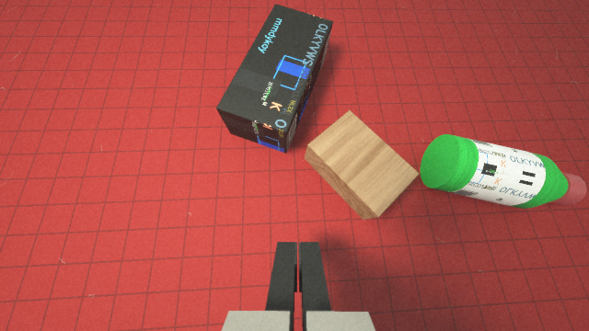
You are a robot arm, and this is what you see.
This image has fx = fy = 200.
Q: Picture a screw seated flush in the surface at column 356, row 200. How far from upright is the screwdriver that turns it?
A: 89°
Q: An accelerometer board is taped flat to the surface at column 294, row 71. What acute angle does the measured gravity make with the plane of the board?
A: 90°
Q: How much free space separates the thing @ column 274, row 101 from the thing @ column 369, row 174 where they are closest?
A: 1.9cm
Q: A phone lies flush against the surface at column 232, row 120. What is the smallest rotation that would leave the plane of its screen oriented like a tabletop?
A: 90°
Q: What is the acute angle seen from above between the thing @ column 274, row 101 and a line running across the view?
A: 70°
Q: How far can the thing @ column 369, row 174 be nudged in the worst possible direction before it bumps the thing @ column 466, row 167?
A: 2.2cm
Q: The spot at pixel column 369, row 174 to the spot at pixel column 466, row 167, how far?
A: 7.4cm
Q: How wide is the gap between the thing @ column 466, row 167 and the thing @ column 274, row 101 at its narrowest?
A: 13.1cm
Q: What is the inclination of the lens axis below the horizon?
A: 72°
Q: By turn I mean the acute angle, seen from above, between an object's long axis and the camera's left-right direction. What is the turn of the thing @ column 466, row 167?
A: 13°
